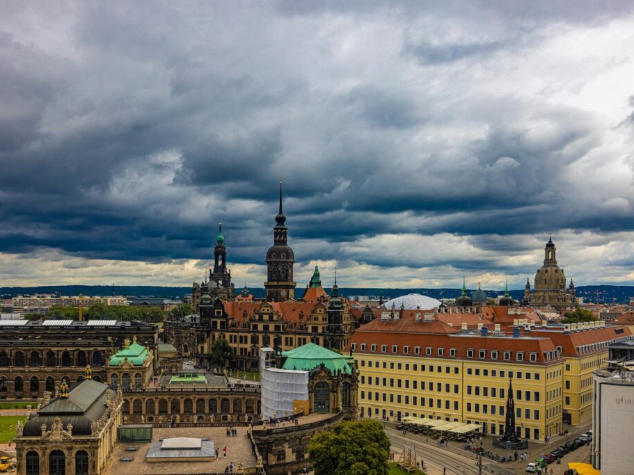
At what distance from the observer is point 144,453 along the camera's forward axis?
76248 mm

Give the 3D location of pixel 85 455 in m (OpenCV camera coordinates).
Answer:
(-22.07, 20.79, 66.19)

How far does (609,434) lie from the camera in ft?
262

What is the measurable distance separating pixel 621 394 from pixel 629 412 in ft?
6.71

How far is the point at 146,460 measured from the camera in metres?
72.6

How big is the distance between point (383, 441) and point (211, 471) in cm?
1996

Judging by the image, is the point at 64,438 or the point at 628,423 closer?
the point at 64,438

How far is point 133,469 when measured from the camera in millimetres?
69944

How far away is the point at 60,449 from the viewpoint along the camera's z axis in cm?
6578

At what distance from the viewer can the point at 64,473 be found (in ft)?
216

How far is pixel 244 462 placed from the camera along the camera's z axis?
74.1 metres

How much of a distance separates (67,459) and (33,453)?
3148mm

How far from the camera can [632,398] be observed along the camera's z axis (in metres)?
79.1

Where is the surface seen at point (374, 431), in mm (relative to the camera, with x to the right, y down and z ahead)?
(6371, 21437, 77380)

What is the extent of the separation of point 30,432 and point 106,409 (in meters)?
11.6

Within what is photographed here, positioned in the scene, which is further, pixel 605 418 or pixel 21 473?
pixel 605 418

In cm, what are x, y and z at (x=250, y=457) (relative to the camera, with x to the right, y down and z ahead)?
(-727, 2395, 7583)

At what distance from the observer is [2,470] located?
7492cm

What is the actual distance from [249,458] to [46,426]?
849 inches

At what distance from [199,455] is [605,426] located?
45.8 m

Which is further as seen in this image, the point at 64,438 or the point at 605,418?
the point at 605,418
